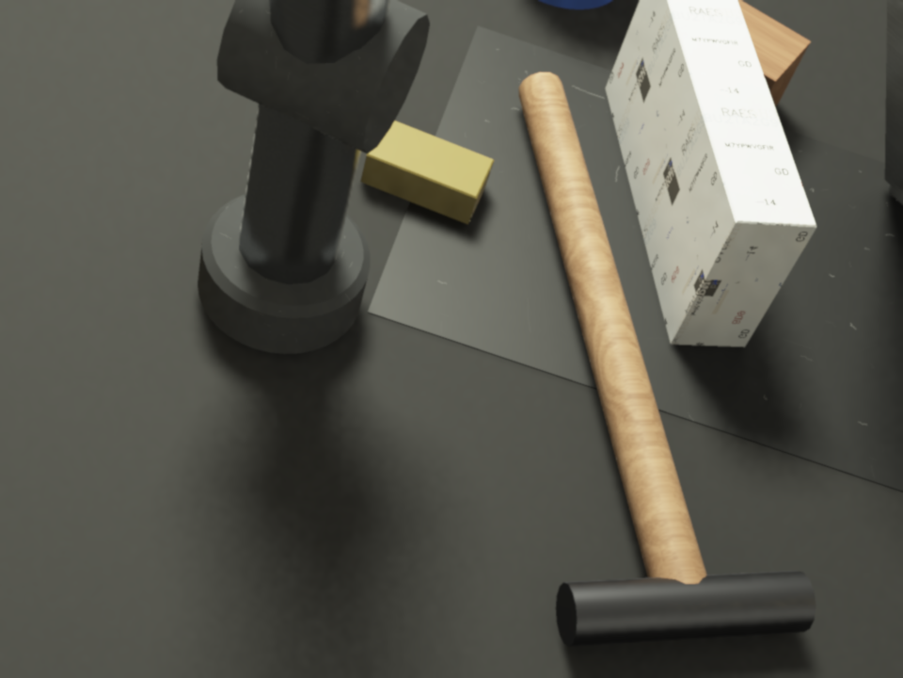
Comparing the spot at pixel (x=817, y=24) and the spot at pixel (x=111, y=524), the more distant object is the spot at pixel (x=817, y=24).
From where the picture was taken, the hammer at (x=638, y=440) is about 0.673 metres away.
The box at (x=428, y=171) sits 0.754 metres from the camera.
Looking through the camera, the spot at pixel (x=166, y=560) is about 0.614 metres away.
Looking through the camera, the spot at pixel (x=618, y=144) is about 0.829 metres away.
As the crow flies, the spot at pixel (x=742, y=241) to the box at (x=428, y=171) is 0.168 metres.
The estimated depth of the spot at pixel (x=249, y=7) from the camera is 0.566 metres.
